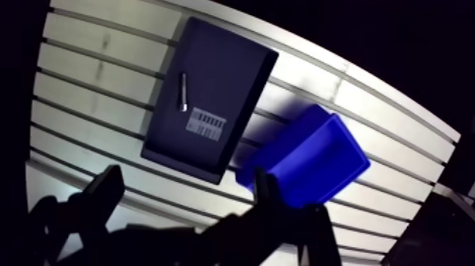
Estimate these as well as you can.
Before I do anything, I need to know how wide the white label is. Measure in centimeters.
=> The white label: about 3.5 cm.
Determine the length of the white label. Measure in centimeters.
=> I'd guess 4.9 cm.
